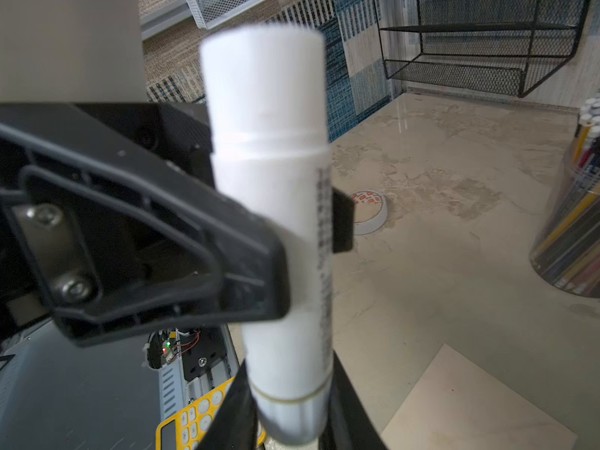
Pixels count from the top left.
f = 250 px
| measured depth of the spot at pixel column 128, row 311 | 66 millimeters |
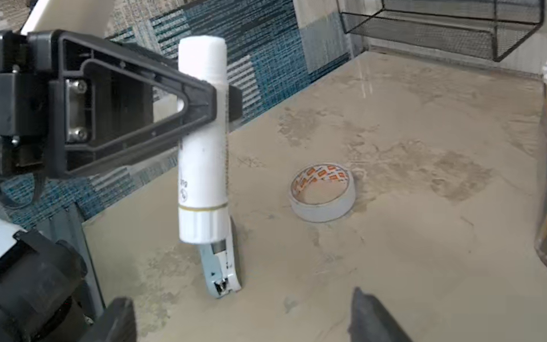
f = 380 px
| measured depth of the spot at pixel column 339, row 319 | 423 millimeters |
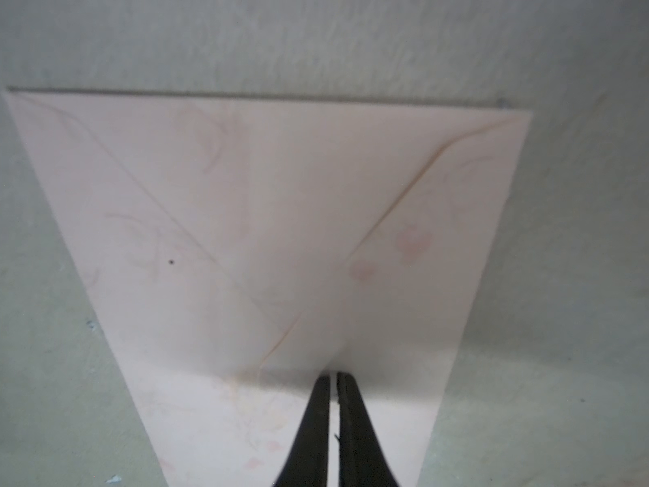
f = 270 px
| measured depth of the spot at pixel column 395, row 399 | 95 millimeters |
